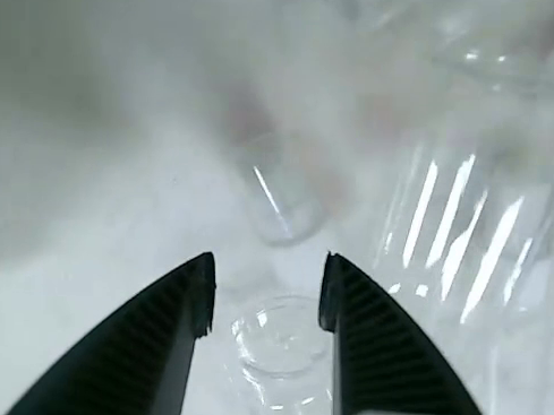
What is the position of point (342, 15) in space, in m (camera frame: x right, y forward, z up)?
(0.018, 0.145, 0.054)

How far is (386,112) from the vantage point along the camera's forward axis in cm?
15.9

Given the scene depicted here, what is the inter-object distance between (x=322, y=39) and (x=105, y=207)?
0.271 ft

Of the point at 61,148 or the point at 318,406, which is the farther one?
the point at 318,406

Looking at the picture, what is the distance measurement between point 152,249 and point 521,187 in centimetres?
12.6

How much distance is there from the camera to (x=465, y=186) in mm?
174

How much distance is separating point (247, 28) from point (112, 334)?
89mm

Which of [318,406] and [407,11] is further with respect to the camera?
[318,406]

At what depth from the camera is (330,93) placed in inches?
6.06

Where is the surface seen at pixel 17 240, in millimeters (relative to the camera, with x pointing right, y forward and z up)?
(-82, 158, -10)

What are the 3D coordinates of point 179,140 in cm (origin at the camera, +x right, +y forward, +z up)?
(-2.9, 15.3, 2.0)

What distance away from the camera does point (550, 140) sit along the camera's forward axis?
0.560ft

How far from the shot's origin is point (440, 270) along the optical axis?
7.39 inches

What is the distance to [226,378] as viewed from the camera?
197 millimetres

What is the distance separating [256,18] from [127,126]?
48mm

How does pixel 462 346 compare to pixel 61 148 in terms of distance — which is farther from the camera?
pixel 462 346

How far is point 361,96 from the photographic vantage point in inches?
6.13

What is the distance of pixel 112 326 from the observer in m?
0.10

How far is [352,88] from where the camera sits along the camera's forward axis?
0.506ft

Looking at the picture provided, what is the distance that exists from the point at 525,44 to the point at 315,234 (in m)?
0.09

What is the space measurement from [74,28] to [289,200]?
0.08 meters
